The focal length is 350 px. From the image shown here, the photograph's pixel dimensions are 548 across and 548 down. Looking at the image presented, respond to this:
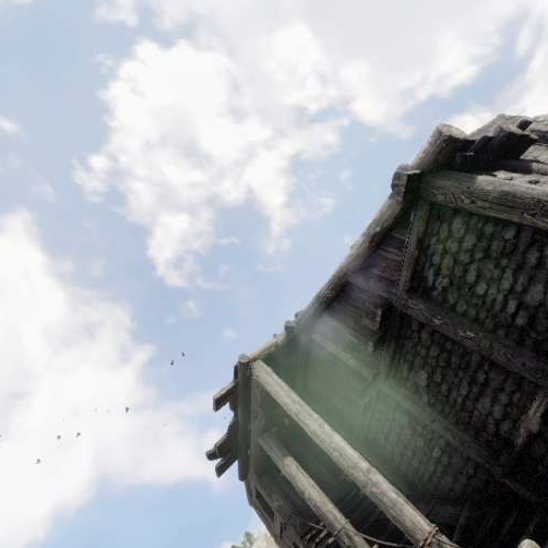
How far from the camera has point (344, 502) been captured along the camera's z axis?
9.61 m

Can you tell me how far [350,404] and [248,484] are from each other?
17.7ft

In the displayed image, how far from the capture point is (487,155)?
7052mm

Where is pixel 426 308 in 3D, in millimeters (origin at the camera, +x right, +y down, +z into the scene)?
(2984, 677, 6627)

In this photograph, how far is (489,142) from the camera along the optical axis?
261 inches

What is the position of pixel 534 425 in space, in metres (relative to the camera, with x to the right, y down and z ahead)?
(4.31, 2.50, 5.48)

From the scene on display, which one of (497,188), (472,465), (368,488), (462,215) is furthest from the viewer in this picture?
(472,465)

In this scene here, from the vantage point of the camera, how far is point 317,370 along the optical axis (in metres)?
10.4

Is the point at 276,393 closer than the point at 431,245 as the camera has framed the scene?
No

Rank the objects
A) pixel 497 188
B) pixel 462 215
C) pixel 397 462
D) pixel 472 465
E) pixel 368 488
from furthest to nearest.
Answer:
pixel 397 462
pixel 472 465
pixel 368 488
pixel 462 215
pixel 497 188

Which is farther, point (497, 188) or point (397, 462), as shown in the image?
point (397, 462)

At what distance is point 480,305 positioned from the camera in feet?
19.1

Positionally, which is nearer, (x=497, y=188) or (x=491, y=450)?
(x=497, y=188)

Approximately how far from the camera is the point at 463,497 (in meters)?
7.23

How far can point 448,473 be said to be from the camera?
7.40 meters

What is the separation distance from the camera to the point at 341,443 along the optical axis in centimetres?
687

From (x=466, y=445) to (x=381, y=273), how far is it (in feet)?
12.6

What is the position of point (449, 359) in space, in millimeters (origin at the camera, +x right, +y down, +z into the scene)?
(3474, 1696, 6667)

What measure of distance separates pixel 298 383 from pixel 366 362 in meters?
3.31

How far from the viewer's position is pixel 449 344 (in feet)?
21.6

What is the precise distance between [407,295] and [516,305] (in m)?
2.01

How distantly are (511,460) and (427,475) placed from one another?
2.42m

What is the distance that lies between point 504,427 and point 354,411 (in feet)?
13.4
